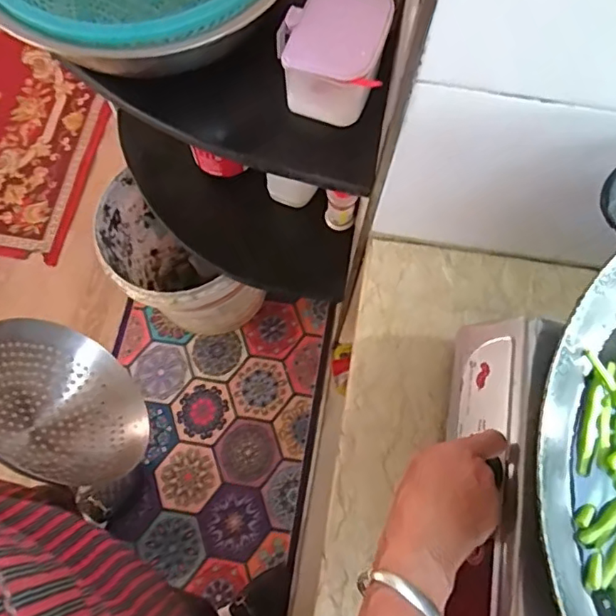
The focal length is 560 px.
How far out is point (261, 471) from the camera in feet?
3.94

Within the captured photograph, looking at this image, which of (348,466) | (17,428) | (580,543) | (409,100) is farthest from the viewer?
(17,428)

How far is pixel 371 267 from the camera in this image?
2.081 feet

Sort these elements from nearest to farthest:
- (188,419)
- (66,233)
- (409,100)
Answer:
(409,100) < (188,419) < (66,233)

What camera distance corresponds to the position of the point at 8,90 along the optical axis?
58.41 inches

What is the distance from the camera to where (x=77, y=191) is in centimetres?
141.5

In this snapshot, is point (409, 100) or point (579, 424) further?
point (409, 100)

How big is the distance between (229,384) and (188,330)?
0.16m

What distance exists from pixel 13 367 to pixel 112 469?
210 millimetres

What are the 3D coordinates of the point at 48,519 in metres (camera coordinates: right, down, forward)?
(-0.282, 0.229, 0.626)

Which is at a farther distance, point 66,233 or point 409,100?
point 66,233

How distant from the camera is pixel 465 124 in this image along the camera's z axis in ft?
1.41

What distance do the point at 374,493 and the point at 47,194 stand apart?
1217 mm

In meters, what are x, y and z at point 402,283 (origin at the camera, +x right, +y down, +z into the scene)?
(0.107, -0.028, 0.625)

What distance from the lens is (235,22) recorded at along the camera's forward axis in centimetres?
49.2

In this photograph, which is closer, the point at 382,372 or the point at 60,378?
the point at 382,372

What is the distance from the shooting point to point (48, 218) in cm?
139.9

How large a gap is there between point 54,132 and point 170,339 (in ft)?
2.17

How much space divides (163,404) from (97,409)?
37.2 centimetres

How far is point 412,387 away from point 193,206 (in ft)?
1.81

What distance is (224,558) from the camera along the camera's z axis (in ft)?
3.78

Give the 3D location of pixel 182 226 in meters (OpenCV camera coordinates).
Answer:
(-0.219, -0.144, 0.972)

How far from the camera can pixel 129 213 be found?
1.11 meters
